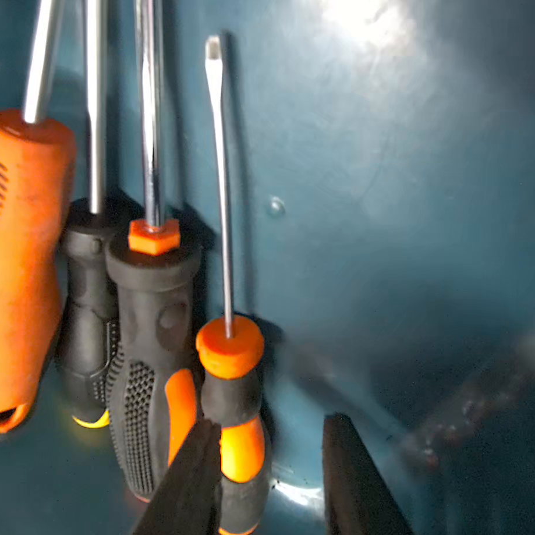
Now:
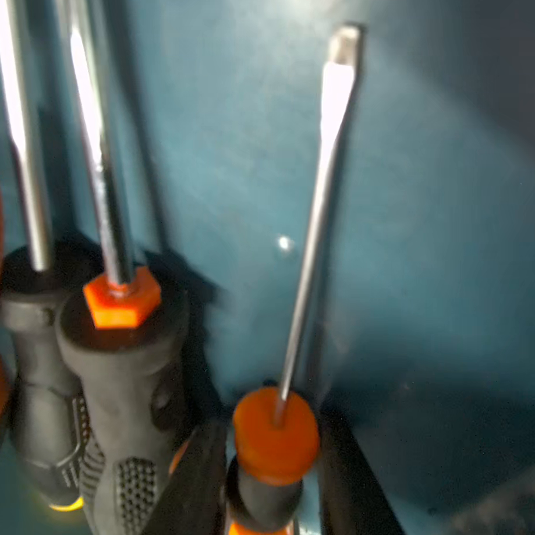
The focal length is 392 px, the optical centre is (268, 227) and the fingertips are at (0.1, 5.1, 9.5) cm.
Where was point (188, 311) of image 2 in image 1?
[200, 256]
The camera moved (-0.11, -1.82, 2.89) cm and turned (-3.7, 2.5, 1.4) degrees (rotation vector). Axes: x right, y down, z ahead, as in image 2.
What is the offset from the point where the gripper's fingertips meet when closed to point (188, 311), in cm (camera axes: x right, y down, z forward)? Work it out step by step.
Same point in image 1: (200, 256)
Lens distortion: small
With the camera's turn undone = (200, 256) rotated by (3.7, -2.5, -1.4) degrees = (183, 233)
Parallax in y = 233 - 311 = -78 px
Pixels from centre = 233 - 227 = 6 px
Depth = (focal length · move down - pixels from centre · move ahead) / parallax = (392 · (-1.82) - 6 · 2.89) / (-78) = (-713.44 - 17.34) / (-78) = -730.78 / (-78) = 9.4 cm
Right of the camera = (x - centre x) · depth / focal length = (188 - 268) · 9.4 / 392 = -1.9 cm
Down from the camera = (y - centre y) · depth / focal length = (311 - 227) · 9.4 / 392 = 2.0 cm
From the fingertips = (right, down, depth) - fingertips = (-1.9, 2.0, 9.4) - (0.1, 5.1, 9.5) = (-2.0, -3.1, -0.1) cm
Between the fingers? no
